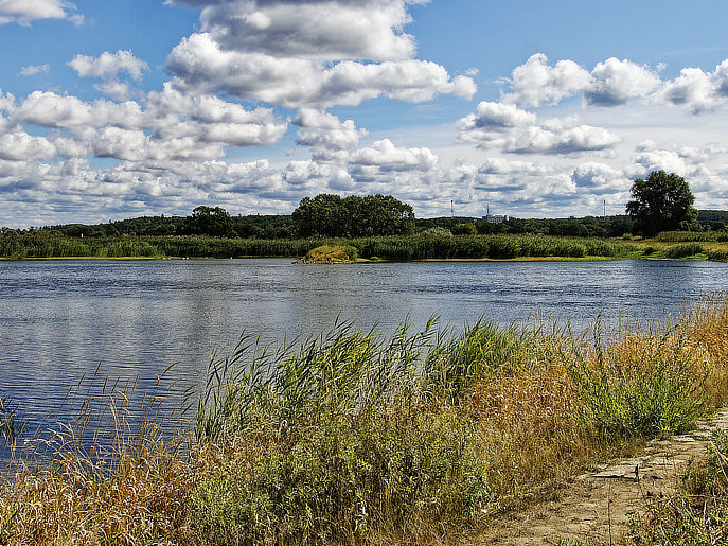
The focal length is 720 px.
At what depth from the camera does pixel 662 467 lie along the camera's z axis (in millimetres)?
7527

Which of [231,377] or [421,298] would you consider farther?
[421,298]

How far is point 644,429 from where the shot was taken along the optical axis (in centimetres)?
883

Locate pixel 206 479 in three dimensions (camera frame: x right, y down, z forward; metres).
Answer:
(-1.48, 1.93, 6.88)

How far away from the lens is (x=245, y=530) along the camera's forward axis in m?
6.63

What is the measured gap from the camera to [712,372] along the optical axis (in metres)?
11.3

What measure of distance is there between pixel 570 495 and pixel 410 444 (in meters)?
1.62

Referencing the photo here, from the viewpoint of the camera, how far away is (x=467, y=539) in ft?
21.0

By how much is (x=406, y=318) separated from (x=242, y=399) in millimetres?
16218

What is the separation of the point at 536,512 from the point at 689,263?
70.4m

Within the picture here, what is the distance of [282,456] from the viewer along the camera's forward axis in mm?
7185

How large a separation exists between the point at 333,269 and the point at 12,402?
5074 centimetres

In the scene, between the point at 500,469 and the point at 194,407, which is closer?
the point at 500,469

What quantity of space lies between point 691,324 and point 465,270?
46.3 meters

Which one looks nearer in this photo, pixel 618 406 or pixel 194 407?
pixel 618 406

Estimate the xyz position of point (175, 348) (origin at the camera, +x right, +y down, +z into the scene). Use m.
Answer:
(-5.39, 2.14, 20.79)

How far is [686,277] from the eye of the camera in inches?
1980

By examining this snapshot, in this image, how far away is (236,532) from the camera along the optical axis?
640 centimetres

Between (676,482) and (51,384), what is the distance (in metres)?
13.5

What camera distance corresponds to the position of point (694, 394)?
1014 centimetres

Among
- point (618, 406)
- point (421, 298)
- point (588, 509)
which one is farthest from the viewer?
point (421, 298)

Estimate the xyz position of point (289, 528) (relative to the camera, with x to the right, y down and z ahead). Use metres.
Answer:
(-0.67, 2.29, 6.61)

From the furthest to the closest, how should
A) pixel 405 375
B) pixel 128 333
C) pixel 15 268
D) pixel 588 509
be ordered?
pixel 15 268
pixel 128 333
pixel 405 375
pixel 588 509
